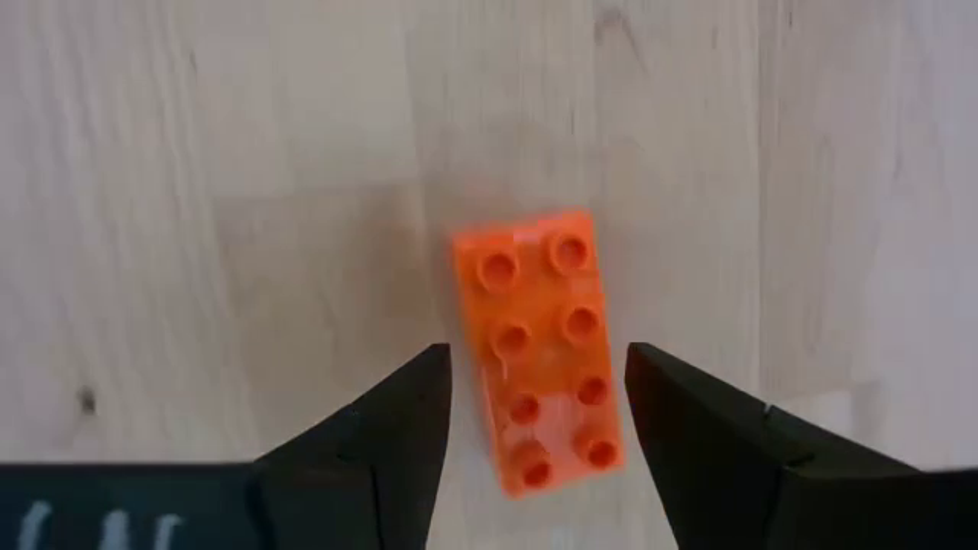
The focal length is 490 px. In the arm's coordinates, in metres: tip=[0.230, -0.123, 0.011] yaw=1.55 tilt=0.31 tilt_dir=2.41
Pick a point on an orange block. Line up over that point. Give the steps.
Orange block: pixel (538, 355)
Where the gripper would land: (538, 360)
Offset right in the picture ≈ 0.000 m
Offset up in the picture ≈ 0.002 m
Picture right, in the arm's axes = (cos(yaw), sin(yaw)) = (cos(1.55), sin(1.55)) = (0.021, 1.000)
Picture up, in the arm's axes = (-sin(yaw), cos(yaw)) = (-1.000, 0.021)
Move = offset right × picture right + offset up × picture up = 0.000 × (0.021, 1.000) + 0.002 × (-1.000, 0.021) = (-0.002, 0.000) m
Target = tip + move = (0.230, -0.123) + (-0.002, 0.000) = (0.228, -0.123) m
Distance to move = √((-0.002)² + 0.000²) = 0.002 m
Lined up before the move (within 0.02 m)? 0.002 < 0.02, so yes
